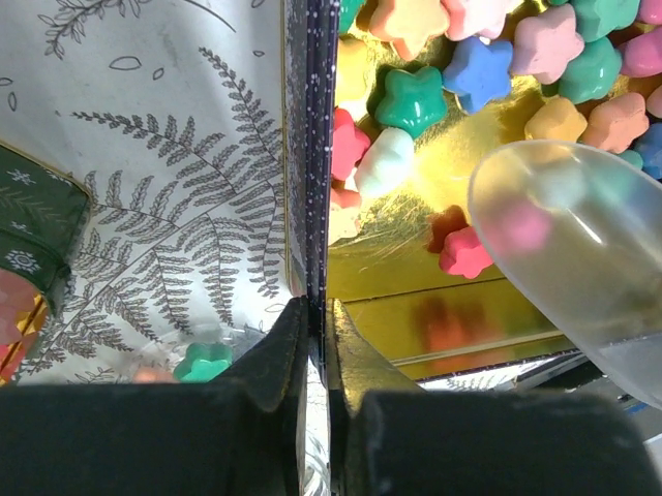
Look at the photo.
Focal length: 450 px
Query: Depth reading at the candies located at [505, 53]? Answer in centimeters. A rough figure will do.
Result: 14
Query: For the log: distance between the surface at [483, 150] and the surface at [281, 269]? Answer in centimeters. A rough figure will do.
Result: 9
Query: What depth would a depth sensor at the camera report for the surface at [41, 173]? Answer in centimeters. A rough figure will do.
Result: 13
Query: What's the distance from my viewpoint to the surface at [386, 299]? Answer in centimeters. A rough figure will do.
Result: 20
Query: How much more depth does the surface at [644, 237] have than the surface at [44, 243]? Answer in centimeters. A rough figure will do.
Result: 4
Query: Work out how far the surface at [483, 150] is from the camera's viewpoint. Answer in centimeters. A rough figure will do.
Result: 17
